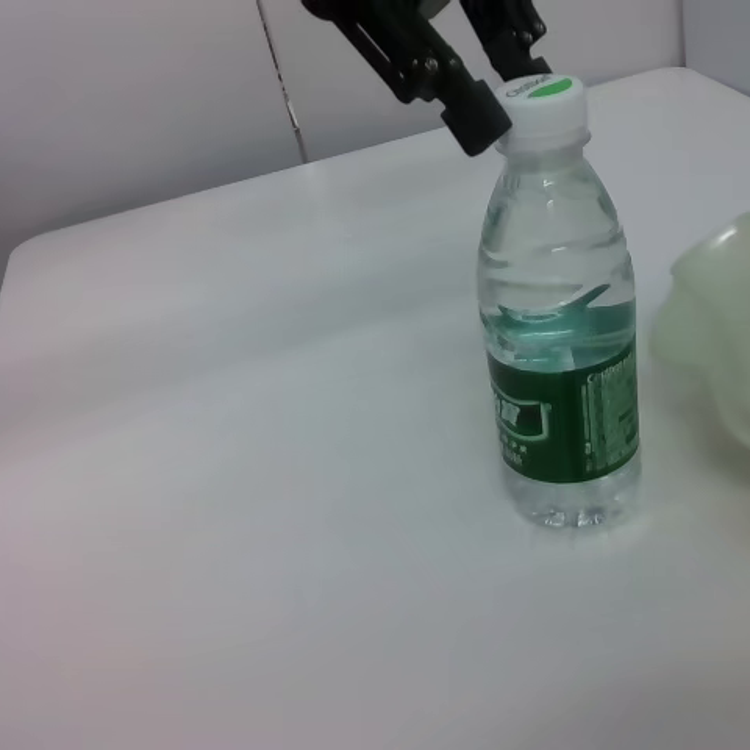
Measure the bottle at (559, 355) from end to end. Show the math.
Physical size: about 18.0 cm
Endpoints: (543, 75), (570, 526)
Apparent size = sqrt((570 - 543)^2 + (526 - 75)^2) = 452 px
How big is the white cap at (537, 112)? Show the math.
Physical size: about 2.7 cm
Endpoints: (508, 114), (586, 110)
Apparent size = sqrt((586 - 508)^2 + (114 - 110)^2) = 78 px
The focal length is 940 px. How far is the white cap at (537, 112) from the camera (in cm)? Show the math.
Distance from the camera = focal length * physical size / apparent size = 940 * 2.7 / 78 = 32.5 cm
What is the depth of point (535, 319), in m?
0.339
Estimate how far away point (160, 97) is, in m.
0.781
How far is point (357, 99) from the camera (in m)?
0.835
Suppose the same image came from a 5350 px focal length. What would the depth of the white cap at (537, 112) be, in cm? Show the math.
Distance from the camera = focal length * physical size / apparent size = 5350 * 2.7 / 78 = 185.2 cm
